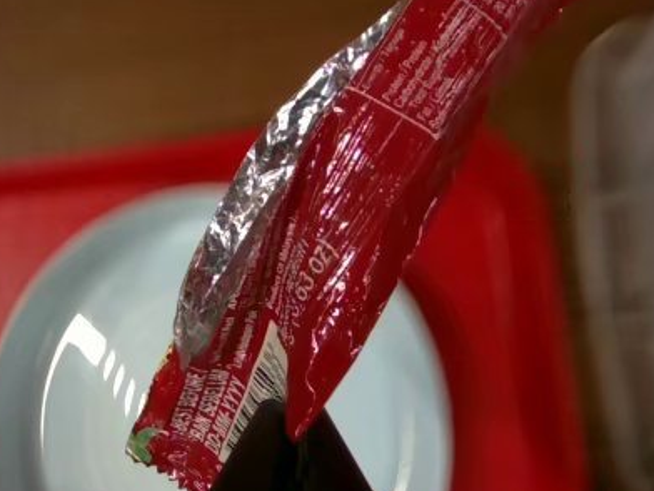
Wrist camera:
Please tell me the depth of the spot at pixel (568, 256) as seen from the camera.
21.4cm
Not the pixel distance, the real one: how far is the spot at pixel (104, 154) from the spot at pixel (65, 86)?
5.5cm
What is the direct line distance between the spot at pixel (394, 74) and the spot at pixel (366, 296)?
3.3cm
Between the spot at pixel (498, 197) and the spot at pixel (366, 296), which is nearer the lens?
the spot at pixel (366, 296)
